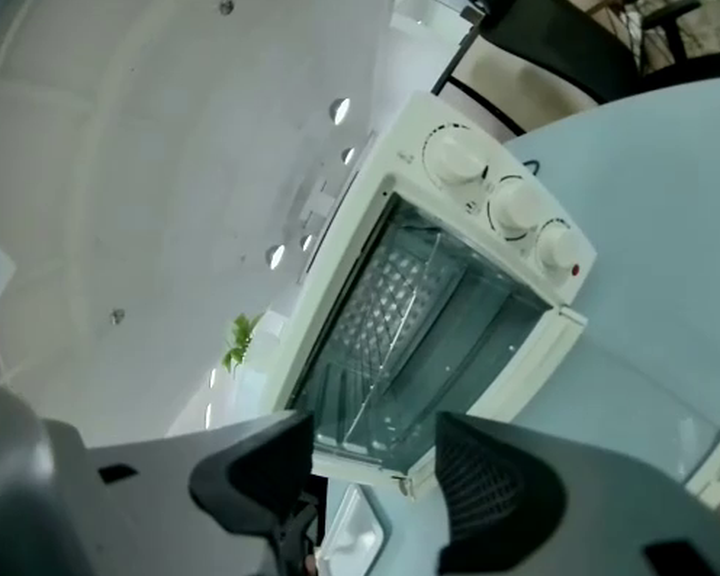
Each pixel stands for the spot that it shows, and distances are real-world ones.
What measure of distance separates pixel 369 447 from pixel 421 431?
0.307 feet

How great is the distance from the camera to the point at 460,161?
13.4 centimetres

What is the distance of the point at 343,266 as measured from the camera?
0.170m

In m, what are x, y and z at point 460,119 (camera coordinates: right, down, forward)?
(0.073, -0.129, 0.135)

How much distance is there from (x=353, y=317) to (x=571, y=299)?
0.367m

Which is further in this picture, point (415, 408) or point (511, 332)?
point (415, 408)

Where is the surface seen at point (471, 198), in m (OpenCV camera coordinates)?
(0.084, -0.070, 0.151)

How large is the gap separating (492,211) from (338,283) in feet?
0.449

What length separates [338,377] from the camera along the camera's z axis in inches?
16.76

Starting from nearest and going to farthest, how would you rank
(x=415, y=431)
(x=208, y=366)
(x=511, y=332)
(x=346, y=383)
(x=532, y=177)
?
(x=532, y=177), (x=511, y=332), (x=415, y=431), (x=346, y=383), (x=208, y=366)

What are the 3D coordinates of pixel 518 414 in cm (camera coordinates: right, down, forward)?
(18.7, 14.8, 19.7)

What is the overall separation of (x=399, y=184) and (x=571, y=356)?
250 mm

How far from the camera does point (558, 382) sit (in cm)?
17.3

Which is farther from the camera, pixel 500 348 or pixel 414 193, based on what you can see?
pixel 500 348

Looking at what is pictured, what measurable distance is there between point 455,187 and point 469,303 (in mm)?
263

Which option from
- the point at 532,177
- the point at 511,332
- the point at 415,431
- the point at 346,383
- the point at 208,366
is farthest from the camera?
the point at 208,366

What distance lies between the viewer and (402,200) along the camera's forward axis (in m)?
0.169

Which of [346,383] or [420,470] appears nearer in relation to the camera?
[420,470]

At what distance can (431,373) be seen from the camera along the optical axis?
1.226 ft

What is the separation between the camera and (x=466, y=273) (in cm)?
39.5

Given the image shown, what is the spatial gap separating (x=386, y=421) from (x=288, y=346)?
291mm

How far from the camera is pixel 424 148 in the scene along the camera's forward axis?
0.464ft

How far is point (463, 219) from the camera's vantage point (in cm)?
15.8
